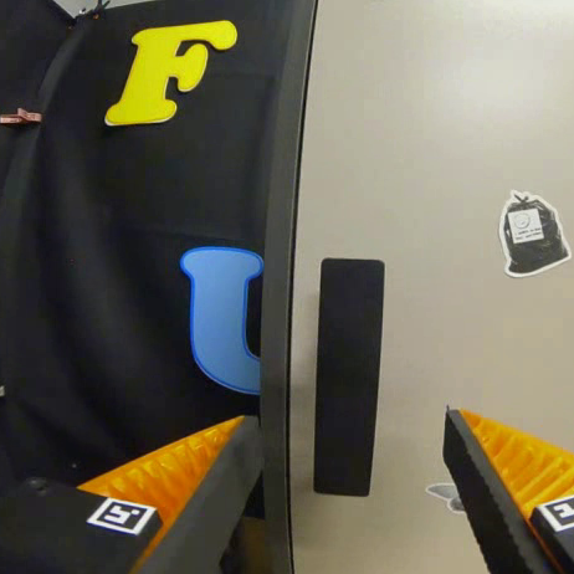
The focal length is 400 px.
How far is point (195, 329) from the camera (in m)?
0.72
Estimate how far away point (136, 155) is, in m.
0.76
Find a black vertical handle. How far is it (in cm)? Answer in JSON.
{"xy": [348, 378], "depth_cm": 19.9}
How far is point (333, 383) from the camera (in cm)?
19.9
